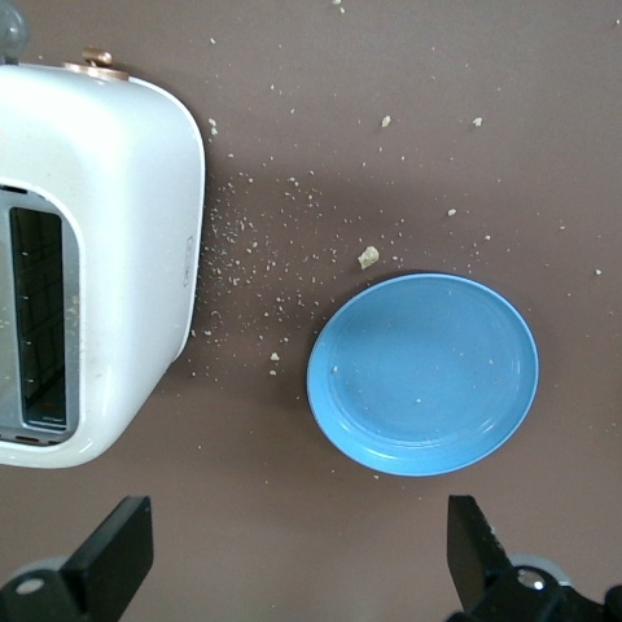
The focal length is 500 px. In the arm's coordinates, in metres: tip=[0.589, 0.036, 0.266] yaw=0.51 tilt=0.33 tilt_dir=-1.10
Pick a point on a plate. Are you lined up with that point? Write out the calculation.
Plate: at (423, 376)
Going straight down, the gripper lands at: (323, 258)
Error right in the picture ≈ 0.086 m
Error up in the picture ≈ -0.108 m
Picture right, in the arm's axes = (cos(yaw), sin(yaw)) = (cos(0.51), sin(0.51)) = (0.873, 0.488)
Picture up, in the arm's axes = (-sin(yaw), cos(yaw)) = (-0.488, 0.873)
Move = error right · picture right + error up · picture up = 0.086 · (0.873, 0.488) + (-0.108) · (-0.488, 0.873) = (0.128, -0.052) m
Goal = tip + move = (0.589, 0.036) + (0.128, -0.052) = (0.717, -0.016) m
Length of the move = √(0.128² + (-0.052)²) = 0.138 m
Lined up (within 0.02 m)? 0.138 ≥ 0.02, so no
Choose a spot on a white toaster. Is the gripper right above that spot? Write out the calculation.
White toaster: at (77, 161)
Going straight down, the gripper lands at: (323, 258)
Error right in the picture ≈ -0.107 m
Error up in the picture ≈ 0.098 m
Picture right, in the arm's axes = (cos(yaw), sin(yaw)) = (cos(0.51), sin(0.51)) = (0.873, 0.488)
Picture up, in the arm's axes = (-sin(yaw), cos(yaw)) = (-0.488, 0.873)
Move = error right · picture right + error up · picture up = -0.107 · (0.873, 0.488) + 0.098 · (-0.488, 0.873) = (-0.141, 0.033) m
Goal = tip + move = (0.589, 0.036) + (-0.141, 0.033) = (0.448, 0.069) m
Length of the move = √((-0.141)² + 0.033²) = 0.145 m
Lined up (within 0.02 m)? 0.145 ≥ 0.02, so no
